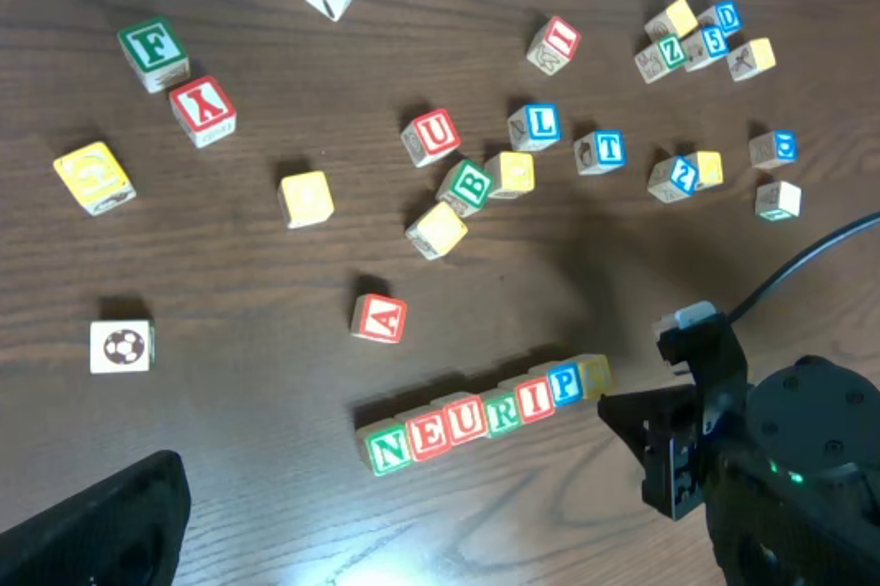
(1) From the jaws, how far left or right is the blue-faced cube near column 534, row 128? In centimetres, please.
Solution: right: 7.5 cm
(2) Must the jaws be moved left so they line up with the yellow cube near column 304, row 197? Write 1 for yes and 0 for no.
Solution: 1
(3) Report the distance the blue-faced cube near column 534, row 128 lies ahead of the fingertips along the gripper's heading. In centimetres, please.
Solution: 38.1 cm
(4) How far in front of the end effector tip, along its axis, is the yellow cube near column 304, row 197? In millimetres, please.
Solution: 286 mm
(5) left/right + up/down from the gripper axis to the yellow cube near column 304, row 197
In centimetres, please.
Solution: left: 9.4 cm and down: 2.9 cm
